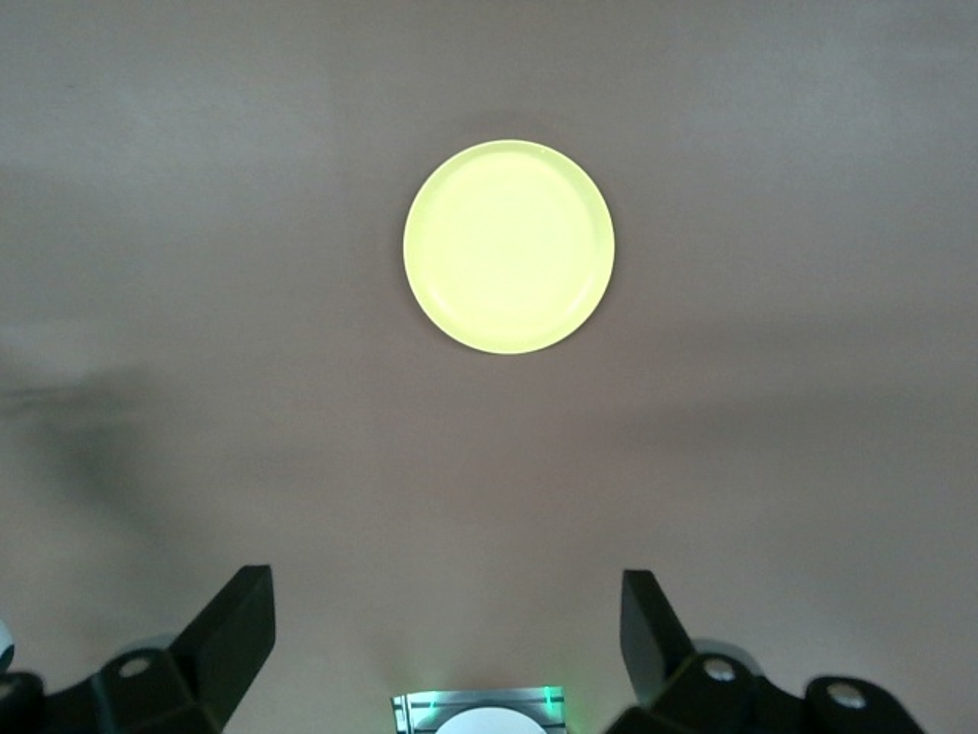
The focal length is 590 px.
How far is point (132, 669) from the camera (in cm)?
10.5
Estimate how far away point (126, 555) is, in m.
0.62
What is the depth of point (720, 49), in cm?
48.8
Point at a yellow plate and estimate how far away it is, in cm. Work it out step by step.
Location: (508, 233)
Opposite edges: (508, 141), (508, 352)
Span in pixels = 352 − 141 = 211 px
Physical span ≈ 18.3 cm
Depth = focal length × physical span / span in pixels = 590 × 18.3 / 211 = 51.2 cm
